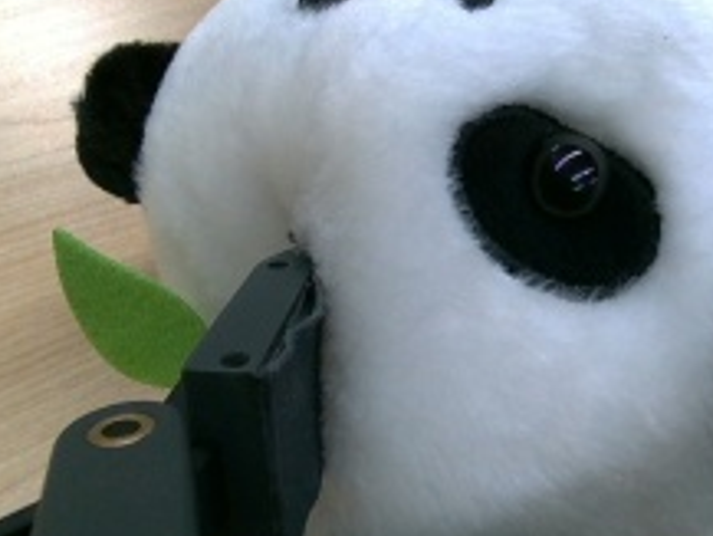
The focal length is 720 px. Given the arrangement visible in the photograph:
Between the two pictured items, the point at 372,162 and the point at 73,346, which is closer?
the point at 372,162

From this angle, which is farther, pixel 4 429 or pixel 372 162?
pixel 4 429

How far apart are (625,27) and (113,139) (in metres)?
0.086

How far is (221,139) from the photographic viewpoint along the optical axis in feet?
0.378

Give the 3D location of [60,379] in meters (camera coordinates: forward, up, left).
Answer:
(0.161, -0.024, 0.062)

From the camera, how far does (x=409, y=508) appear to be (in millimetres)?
82

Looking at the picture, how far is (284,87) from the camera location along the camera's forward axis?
10.5 cm

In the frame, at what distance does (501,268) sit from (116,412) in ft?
0.157

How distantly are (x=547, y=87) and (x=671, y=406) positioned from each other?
0.044 m

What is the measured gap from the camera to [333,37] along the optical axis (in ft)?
0.327

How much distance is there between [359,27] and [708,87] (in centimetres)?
4.7

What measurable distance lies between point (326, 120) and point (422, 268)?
24 mm

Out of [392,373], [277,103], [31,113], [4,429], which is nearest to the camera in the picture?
[392,373]

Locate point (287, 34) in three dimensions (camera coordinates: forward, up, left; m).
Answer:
(0.107, 0.034, 0.010)

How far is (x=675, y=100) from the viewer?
0.089 metres

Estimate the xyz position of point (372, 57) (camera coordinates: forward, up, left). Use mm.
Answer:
(96, 28, -3)

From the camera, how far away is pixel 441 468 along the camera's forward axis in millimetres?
80

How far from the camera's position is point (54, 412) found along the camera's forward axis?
157mm

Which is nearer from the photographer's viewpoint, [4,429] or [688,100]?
[688,100]

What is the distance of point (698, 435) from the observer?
79mm

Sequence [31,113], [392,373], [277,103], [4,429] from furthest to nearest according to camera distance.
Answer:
[31,113] > [4,429] > [277,103] > [392,373]

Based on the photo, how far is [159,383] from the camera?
14.0cm

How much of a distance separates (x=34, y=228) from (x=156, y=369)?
6.7 cm
